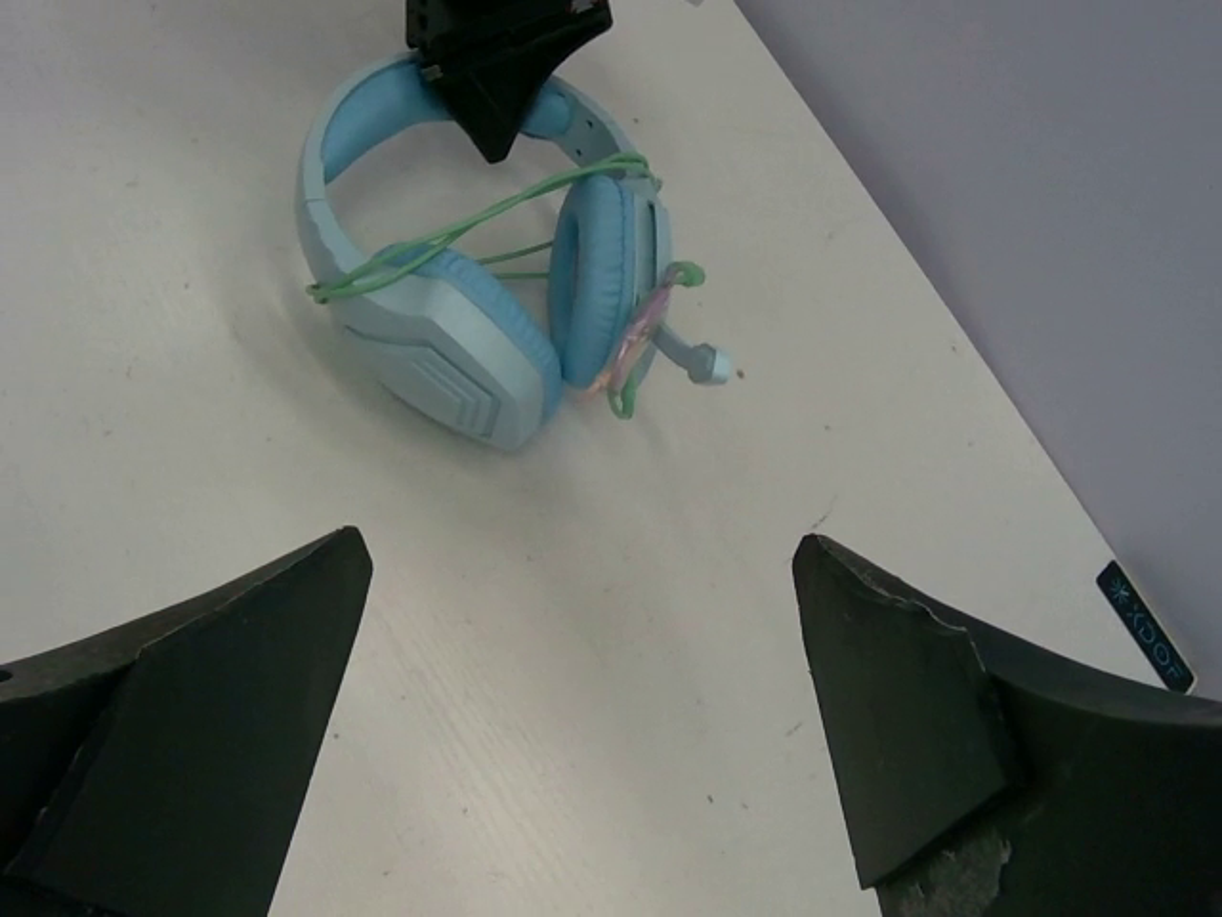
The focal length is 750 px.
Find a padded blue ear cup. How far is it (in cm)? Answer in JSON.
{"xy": [592, 291], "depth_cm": 35.2}
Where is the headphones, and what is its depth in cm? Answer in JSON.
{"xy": [447, 339], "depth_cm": 33.2}
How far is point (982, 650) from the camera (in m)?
0.088
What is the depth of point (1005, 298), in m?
0.573
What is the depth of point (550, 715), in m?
0.395
